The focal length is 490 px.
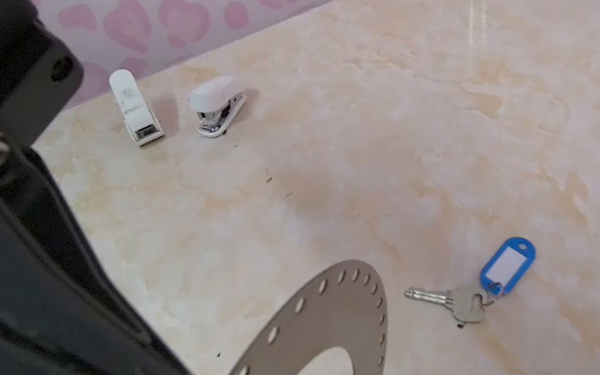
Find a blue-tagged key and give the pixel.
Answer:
(464, 305)

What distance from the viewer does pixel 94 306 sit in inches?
3.75

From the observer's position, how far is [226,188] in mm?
429

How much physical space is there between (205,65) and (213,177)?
7.01 inches

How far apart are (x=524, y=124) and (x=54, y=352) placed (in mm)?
392

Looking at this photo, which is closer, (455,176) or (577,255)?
(577,255)

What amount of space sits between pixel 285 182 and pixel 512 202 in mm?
182

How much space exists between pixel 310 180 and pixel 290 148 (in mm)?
45

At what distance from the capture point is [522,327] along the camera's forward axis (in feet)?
0.934

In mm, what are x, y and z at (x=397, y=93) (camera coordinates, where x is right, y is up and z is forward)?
(95, 83, 460)

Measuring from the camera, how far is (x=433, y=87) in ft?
1.493

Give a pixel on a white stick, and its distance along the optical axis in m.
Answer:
[133, 108], 0.478 m

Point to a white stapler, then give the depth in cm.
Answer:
[217, 108], 47.2 cm

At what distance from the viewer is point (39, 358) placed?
0.087 metres

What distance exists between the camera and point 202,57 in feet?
1.903

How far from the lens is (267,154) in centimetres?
44.6

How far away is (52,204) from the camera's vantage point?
0.126 metres

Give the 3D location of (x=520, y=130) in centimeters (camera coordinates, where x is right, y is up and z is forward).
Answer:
(18.6, 4.4, 39.1)

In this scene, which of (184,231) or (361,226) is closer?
(361,226)

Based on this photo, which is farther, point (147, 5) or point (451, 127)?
point (147, 5)
